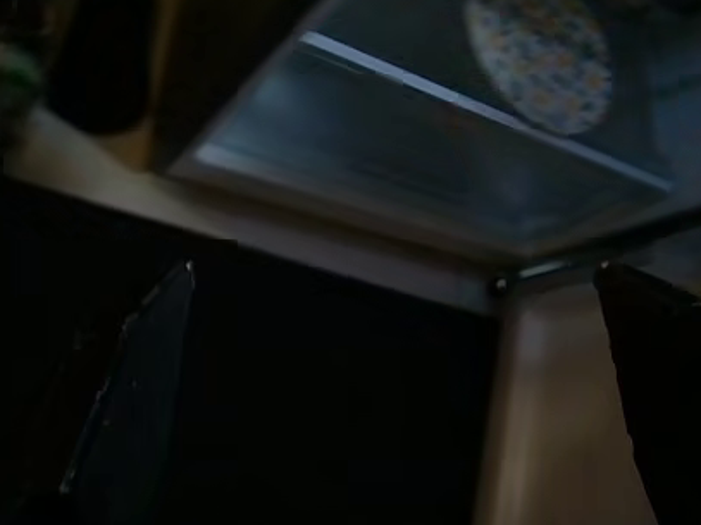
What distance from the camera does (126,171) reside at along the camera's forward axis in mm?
686

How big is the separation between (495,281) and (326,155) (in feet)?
1.042

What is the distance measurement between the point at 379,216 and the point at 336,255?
78 mm

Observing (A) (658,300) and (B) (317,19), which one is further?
(B) (317,19)

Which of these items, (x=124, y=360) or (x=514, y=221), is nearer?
(x=124, y=360)

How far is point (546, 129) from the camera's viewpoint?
1.994ft

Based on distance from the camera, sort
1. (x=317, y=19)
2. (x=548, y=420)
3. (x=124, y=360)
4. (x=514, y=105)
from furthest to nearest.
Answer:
1. (x=548, y=420)
2. (x=514, y=105)
3. (x=317, y=19)
4. (x=124, y=360)

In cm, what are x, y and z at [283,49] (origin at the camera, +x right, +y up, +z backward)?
(-4.5, 14.3, -46.1)

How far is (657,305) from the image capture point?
9.3 centimetres

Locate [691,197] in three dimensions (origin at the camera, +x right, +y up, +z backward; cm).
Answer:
(33.3, 6.4, -68.2)

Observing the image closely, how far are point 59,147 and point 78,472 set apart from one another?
2.129 feet

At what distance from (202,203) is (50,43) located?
211 millimetres

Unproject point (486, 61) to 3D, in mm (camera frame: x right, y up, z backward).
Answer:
(115, 171, -585)

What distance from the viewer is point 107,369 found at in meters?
0.079

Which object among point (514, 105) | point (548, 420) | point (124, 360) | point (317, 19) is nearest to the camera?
point (124, 360)

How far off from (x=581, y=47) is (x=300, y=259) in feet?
1.175

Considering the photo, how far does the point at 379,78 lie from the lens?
542mm

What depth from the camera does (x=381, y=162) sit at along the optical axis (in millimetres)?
711

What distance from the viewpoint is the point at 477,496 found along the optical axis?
2.623 feet

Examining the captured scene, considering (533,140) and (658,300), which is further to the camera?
(533,140)

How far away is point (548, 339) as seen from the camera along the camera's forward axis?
79.1 cm

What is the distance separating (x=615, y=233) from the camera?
0.743 meters

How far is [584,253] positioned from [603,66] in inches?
8.22
